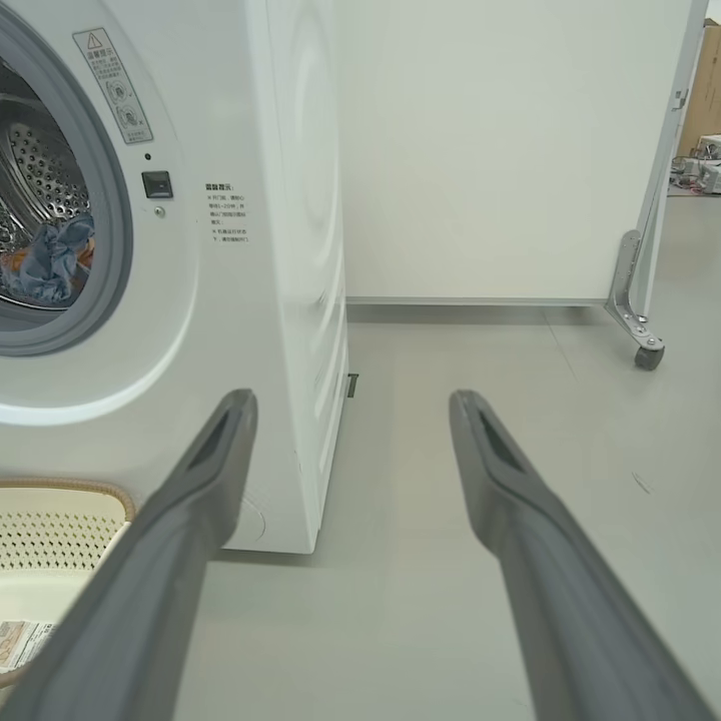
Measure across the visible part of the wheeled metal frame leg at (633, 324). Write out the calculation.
Real size ≈ 25.6 cm
Opposite edges: (619, 252), (643, 369)
Size in the image = √((643 − 619)² + (369 − 252)²) = 119 px
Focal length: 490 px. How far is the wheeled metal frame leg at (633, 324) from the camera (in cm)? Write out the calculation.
Depth = focal length × real size ÷ size in the image = 490 × 25.6 ÷ 119 = 105.4 cm
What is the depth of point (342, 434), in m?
0.891
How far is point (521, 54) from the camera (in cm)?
84.3
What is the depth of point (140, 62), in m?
0.356
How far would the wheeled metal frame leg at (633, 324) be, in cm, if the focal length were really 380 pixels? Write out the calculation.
Depth = focal length × real size ÷ size in the image = 380 × 25.6 ÷ 119 = 81.7 cm
